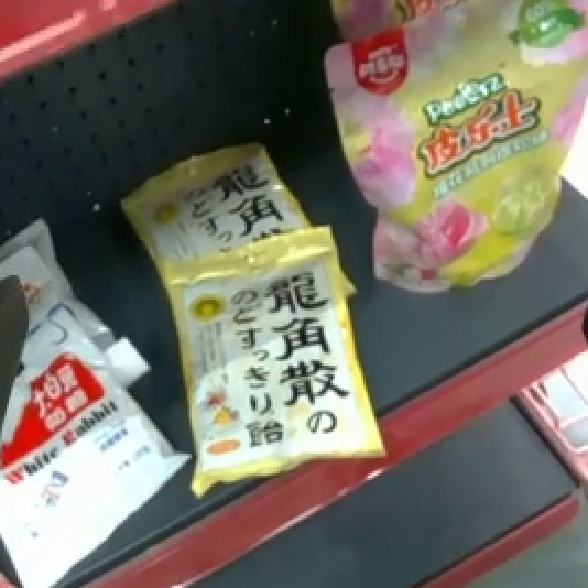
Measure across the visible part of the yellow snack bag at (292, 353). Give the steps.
True span ≈ 12.2 cm
Edge pixels: (185, 376), (353, 340)
Span in the image = √((353 − 185)² + (376 − 340)²) = 172 px
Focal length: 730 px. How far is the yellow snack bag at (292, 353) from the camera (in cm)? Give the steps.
Distance = focal length × true span ÷ span in the image = 730 × 12.2 ÷ 172 = 51.8 cm
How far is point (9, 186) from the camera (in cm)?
56.6
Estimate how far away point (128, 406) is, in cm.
50.5
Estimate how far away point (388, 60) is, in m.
0.431
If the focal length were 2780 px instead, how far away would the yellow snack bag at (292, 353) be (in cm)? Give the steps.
Distance = focal length × true span ÷ span in the image = 2780 × 12.2 ÷ 172 = 197.2 cm
